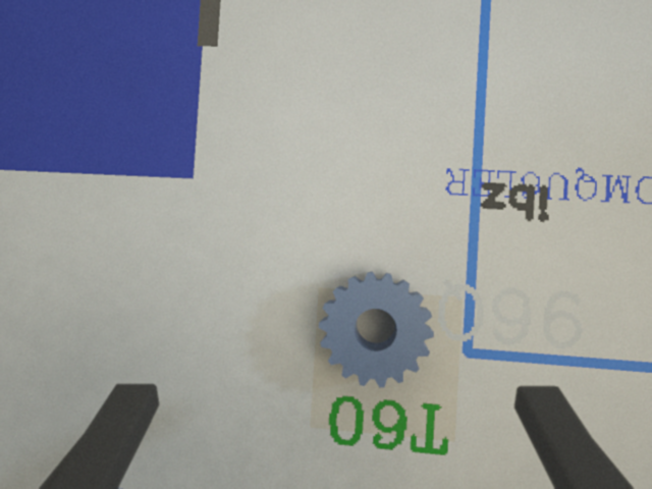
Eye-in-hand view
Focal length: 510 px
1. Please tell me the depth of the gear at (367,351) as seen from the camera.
17.6 cm
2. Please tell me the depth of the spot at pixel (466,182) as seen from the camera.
19.2 cm
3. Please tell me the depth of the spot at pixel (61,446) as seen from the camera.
20.6 cm
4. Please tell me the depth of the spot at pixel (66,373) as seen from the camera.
20.7 cm
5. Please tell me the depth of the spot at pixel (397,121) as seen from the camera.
19.6 cm
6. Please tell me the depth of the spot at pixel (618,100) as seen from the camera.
18.7 cm
